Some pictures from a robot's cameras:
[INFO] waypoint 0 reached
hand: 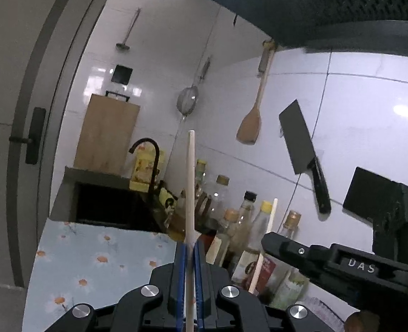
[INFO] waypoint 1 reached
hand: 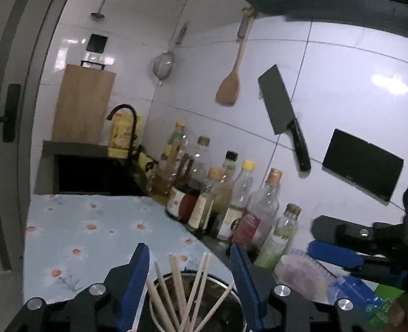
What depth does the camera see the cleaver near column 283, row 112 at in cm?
51.8 centimetres

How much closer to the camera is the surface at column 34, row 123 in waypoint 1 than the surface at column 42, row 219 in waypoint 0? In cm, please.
13.2 centimetres

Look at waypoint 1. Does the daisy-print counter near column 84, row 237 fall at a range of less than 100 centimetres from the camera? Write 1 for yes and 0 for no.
1

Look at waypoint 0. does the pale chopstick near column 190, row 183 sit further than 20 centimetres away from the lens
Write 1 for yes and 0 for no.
0

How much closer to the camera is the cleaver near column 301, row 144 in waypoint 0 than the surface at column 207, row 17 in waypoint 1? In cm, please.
30.9 centimetres

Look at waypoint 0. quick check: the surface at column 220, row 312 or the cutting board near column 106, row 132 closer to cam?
the surface at column 220, row 312

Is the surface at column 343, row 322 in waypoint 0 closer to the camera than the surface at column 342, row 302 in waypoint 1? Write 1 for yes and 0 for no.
0

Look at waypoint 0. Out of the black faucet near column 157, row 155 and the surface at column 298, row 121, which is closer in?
the surface at column 298, row 121

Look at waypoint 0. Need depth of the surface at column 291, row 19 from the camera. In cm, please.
44.0 centimetres

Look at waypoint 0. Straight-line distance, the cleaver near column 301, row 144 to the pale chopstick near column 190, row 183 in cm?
45.3 centimetres

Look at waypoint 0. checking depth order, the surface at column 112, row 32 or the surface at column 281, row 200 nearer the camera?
the surface at column 281, row 200

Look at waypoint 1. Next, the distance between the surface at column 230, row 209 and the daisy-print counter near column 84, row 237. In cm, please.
36.5 centimetres

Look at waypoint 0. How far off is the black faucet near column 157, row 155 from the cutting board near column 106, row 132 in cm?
28.1 centimetres

